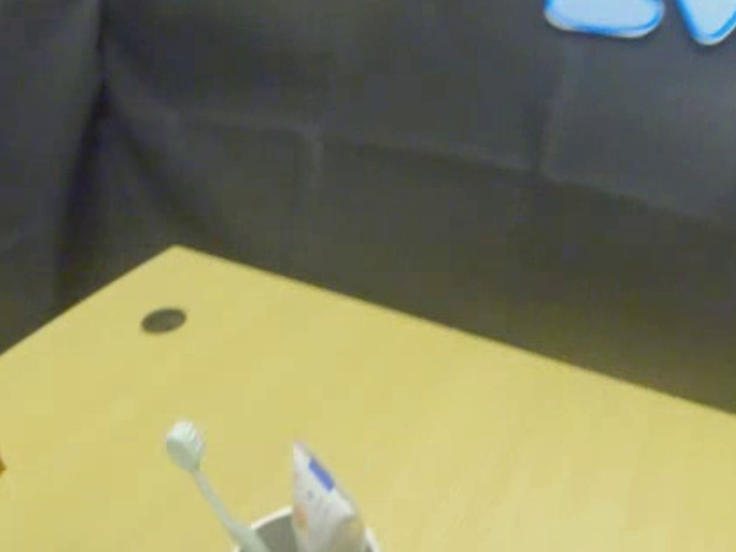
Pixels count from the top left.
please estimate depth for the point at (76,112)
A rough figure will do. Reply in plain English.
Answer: Around 87 cm.
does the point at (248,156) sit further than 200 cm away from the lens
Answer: nope
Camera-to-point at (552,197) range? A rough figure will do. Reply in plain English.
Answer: 54 cm from the camera.
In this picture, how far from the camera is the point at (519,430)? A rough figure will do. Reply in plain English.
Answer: The camera is 46 cm from the point at (519,430).
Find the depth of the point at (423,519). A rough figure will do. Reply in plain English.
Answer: Looks like 38 cm.
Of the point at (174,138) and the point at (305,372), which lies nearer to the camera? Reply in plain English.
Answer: The point at (305,372) is nearer the lens.
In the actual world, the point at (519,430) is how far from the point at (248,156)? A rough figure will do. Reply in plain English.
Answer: It comes to 55 cm.
